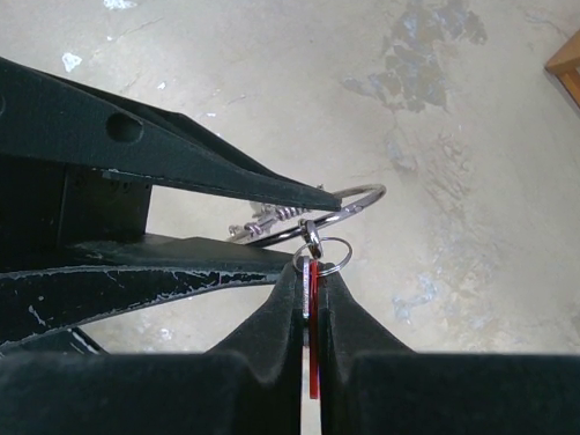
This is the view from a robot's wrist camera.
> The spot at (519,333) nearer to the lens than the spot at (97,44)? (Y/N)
N
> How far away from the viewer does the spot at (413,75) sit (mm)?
483 millimeters
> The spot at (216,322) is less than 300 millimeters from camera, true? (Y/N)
N
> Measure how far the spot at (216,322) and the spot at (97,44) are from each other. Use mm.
296 millimeters
